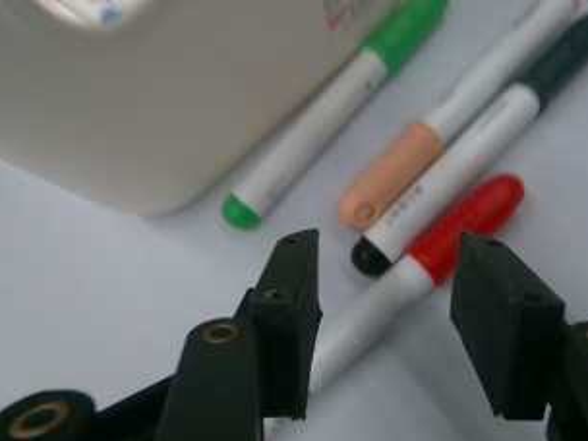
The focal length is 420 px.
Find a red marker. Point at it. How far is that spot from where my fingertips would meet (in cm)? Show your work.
Where the fingertips would meet: at (379, 256), depth ≈ 11.2 cm
Red marker: at (440, 252), depth ≈ 14.2 cm
Ahead = object depth - fingertip depth = 14.2 - 11.2 = 3.0 cm
Right of the fingertips ≈ 2.3 cm
Down from the fingertips ≈ 0.0 cm
Distance = √(ahead² + right² + down²) = √(3.0² + 2.3² + 0.0²) = 3.8 cm
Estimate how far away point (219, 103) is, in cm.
14.2
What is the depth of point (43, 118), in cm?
10.7
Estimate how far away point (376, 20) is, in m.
0.170
